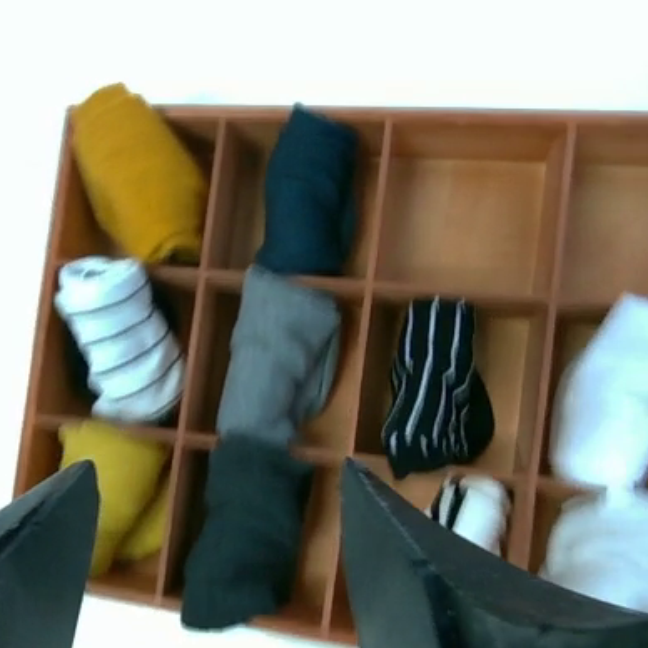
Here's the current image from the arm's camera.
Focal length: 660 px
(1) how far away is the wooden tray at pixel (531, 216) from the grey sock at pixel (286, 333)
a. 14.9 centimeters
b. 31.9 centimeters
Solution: a
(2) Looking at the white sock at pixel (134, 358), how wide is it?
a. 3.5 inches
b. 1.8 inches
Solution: b
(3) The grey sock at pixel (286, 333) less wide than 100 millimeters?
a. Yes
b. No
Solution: a
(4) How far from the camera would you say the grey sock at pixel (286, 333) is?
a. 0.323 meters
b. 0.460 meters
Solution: a
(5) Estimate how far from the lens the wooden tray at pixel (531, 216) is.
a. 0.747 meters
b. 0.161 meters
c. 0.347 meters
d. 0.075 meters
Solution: c
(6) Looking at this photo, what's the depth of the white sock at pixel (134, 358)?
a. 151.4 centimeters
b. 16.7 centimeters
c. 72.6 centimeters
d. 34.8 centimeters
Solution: d
